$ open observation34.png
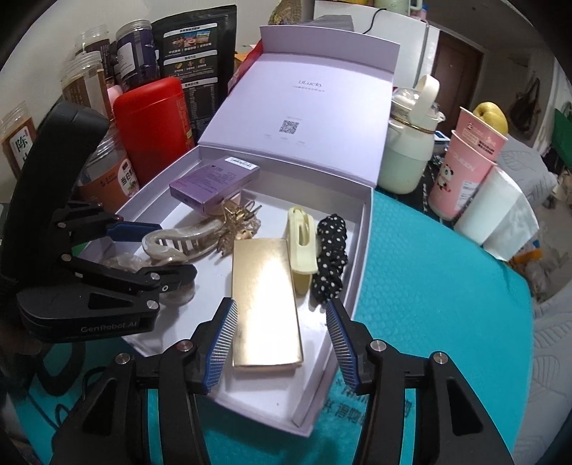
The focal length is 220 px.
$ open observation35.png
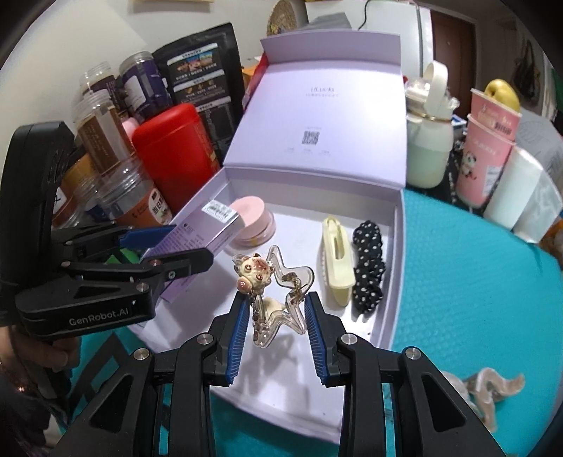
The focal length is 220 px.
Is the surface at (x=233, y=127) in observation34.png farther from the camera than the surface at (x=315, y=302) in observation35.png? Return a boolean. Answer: True
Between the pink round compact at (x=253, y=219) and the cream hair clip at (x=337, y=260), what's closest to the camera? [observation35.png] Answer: cream hair clip
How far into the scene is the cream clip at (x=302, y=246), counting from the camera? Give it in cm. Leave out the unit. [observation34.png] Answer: 18.3
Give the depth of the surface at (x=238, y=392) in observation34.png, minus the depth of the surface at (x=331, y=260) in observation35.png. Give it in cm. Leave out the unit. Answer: -4.2
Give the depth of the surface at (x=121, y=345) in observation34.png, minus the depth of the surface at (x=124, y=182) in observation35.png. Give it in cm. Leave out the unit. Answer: -6.0
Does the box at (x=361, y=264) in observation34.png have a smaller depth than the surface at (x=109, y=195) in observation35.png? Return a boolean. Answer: True
